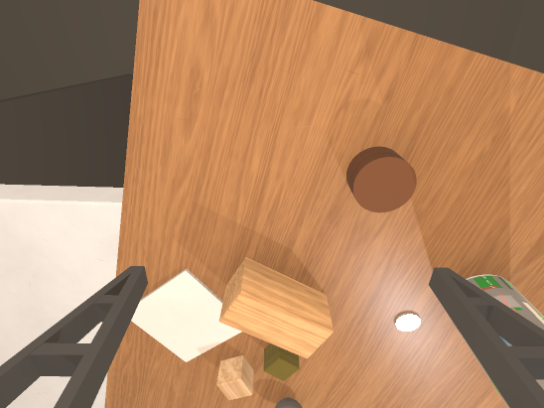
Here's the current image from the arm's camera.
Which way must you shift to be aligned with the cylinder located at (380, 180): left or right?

right

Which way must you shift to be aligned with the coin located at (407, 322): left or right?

right

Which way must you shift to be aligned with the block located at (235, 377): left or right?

left

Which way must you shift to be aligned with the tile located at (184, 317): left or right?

left

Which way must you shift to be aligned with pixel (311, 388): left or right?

right

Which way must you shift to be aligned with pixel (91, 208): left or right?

left

